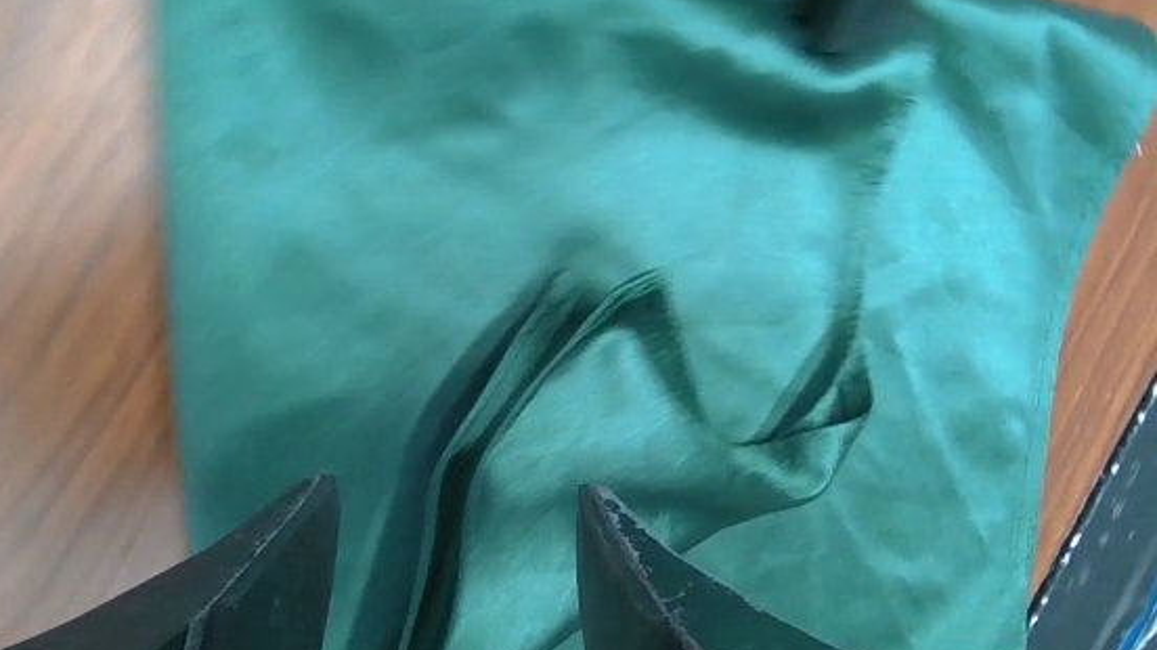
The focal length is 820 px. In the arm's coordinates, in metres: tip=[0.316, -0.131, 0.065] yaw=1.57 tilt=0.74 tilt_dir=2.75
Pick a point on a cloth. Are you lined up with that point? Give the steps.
Cloth: at (535, 223)
Where the gripper would land, going straight down: (392, 436)
Offset right in the image ~ 0.036 m
Offset up in the image ~ 0.050 m
Image right, in the arm's axes = (cos(yaw), sin(yaw)) = (cos(1.57), sin(1.57)) = (0.001, 1.000)
Image up, in the arm's axes = (-sin(yaw), cos(yaw)) = (-1.000, 0.001)
Move = offset right * image right + offset up * image up = 0.036 * (0.001, 1.000) + 0.050 * (-1.000, 0.001) = (-0.050, 0.036) m
Target = tip + move = (0.316, -0.131) + (-0.050, 0.036) = (0.266, -0.095) m
Length of the move = sqrt((-0.050)**2 + 0.036**2) = 0.062 m
Lined up (within 0.02 m)? 0.062 >= 0.02, so no
